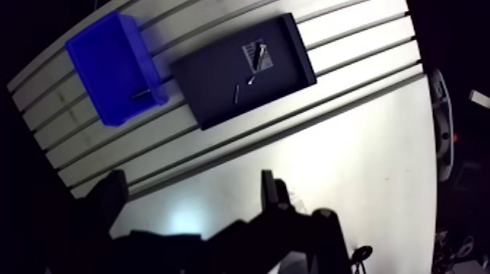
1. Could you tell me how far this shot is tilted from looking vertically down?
20°
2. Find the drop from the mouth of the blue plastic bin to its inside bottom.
7.5 cm
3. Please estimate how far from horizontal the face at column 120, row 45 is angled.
3°
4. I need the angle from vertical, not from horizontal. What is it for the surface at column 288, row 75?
88°
